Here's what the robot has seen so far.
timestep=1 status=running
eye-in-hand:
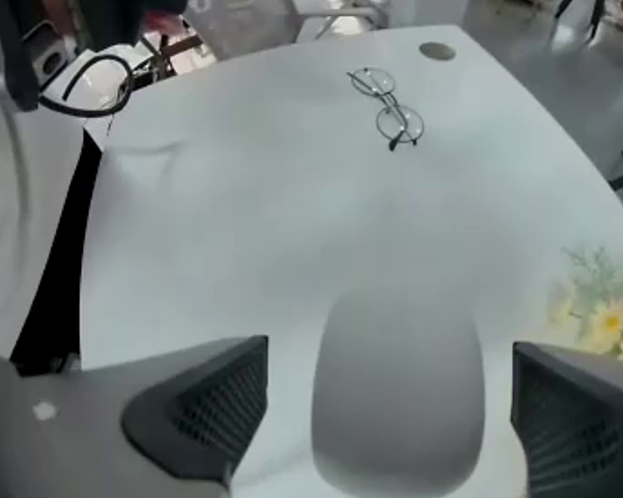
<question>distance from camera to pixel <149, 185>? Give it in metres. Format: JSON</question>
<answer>{"answer_m": 0.298}</answer>
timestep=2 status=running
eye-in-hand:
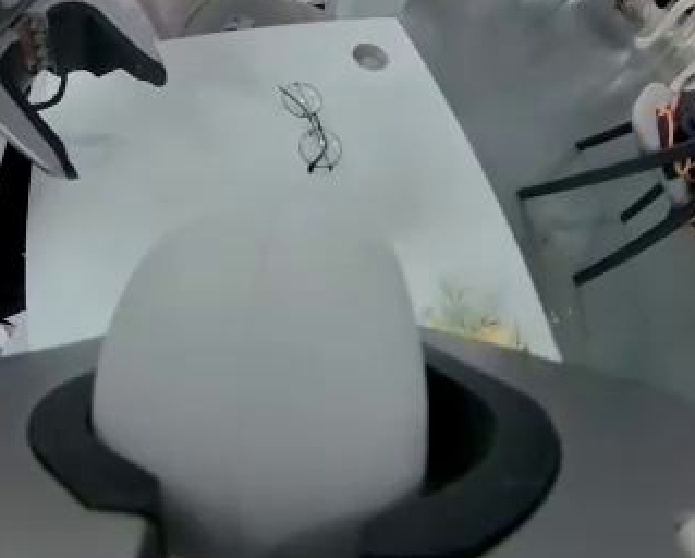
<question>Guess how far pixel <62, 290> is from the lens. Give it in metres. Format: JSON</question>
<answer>{"answer_m": 0.297}</answer>
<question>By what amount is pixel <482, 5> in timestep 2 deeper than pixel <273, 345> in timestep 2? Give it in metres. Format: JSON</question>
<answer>{"answer_m": 1.146}</answer>
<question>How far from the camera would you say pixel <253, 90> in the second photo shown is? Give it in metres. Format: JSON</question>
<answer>{"answer_m": 0.374}</answer>
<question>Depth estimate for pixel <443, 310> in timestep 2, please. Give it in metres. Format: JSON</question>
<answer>{"answer_m": 0.399}</answer>
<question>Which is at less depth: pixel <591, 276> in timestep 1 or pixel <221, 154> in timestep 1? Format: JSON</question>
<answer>{"answer": "pixel <591, 276> in timestep 1"}</answer>
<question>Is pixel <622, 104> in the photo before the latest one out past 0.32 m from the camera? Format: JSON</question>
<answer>{"answer": true}</answer>
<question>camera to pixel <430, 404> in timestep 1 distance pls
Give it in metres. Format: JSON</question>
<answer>{"answer_m": 0.178}</answer>
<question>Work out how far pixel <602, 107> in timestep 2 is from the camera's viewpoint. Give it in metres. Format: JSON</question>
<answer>{"answer_m": 1.281}</answer>
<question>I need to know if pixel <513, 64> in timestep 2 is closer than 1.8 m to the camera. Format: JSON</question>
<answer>{"answer": true}</answer>
